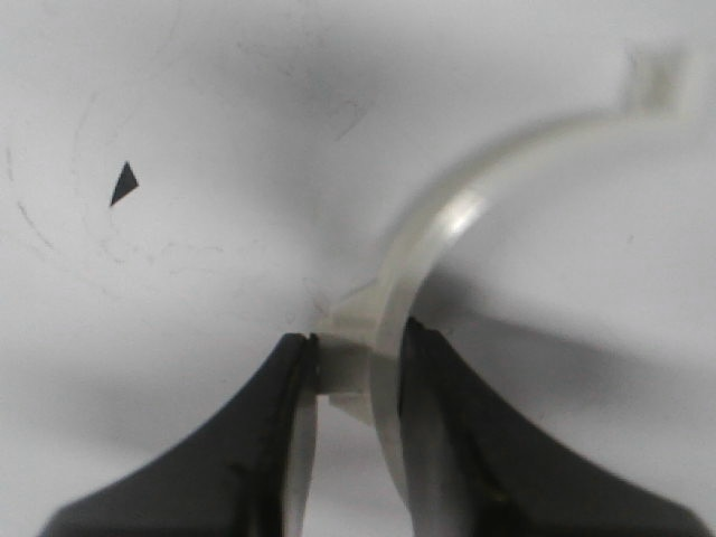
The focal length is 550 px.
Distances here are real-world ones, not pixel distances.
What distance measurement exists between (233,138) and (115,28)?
1.32 inches

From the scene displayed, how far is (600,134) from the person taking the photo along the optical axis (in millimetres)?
132

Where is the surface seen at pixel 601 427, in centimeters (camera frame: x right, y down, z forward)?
(6.5, 5.0, 14.9)

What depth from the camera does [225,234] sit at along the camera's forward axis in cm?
13.1

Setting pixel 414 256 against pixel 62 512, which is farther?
pixel 414 256

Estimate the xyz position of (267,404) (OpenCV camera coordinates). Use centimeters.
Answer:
(-1.5, 2.6, 8.9)

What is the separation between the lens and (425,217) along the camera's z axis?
134mm

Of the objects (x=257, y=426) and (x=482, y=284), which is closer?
(x=257, y=426)

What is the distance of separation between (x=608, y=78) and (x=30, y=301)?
5.76 inches

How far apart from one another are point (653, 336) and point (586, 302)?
0.069 ft

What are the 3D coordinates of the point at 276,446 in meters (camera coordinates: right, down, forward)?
(-0.011, 0.028, 0.076)

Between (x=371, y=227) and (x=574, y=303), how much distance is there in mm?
56

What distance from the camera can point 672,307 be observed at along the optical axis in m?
0.143

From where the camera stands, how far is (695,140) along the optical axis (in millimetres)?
134

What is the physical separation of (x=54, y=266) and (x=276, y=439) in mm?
83

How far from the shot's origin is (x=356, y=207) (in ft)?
0.433

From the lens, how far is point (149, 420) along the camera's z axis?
0.140 meters

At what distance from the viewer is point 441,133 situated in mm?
130

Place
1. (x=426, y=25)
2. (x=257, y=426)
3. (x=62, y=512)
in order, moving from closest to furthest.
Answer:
1. (x=62, y=512)
2. (x=257, y=426)
3. (x=426, y=25)

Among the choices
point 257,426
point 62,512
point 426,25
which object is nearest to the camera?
point 62,512

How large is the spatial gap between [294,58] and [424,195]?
0.043m

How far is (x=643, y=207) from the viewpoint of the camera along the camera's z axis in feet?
0.449
